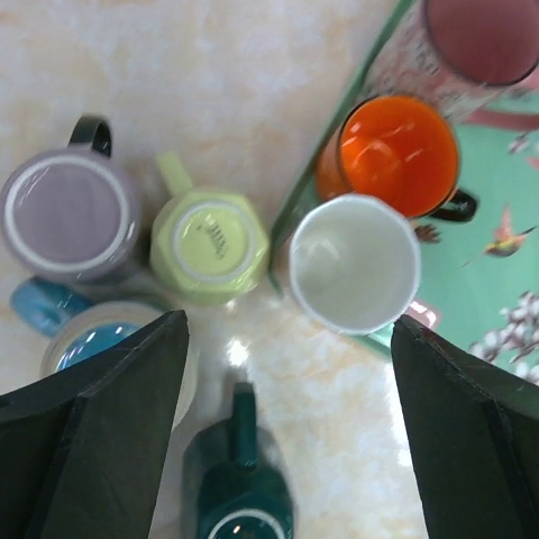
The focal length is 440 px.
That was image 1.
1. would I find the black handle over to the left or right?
right
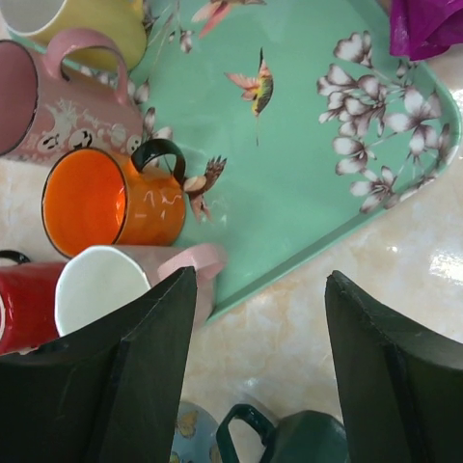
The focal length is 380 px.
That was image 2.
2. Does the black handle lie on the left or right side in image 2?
left
